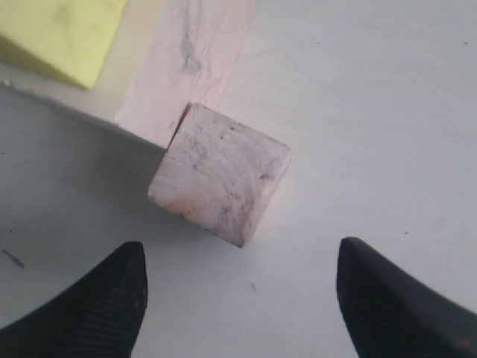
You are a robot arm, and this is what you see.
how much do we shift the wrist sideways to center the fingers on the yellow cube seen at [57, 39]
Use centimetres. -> 3.9 to the left
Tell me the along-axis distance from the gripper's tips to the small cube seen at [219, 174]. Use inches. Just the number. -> 0.7
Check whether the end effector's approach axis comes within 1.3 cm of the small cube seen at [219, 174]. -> No
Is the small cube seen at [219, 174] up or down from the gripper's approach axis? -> up
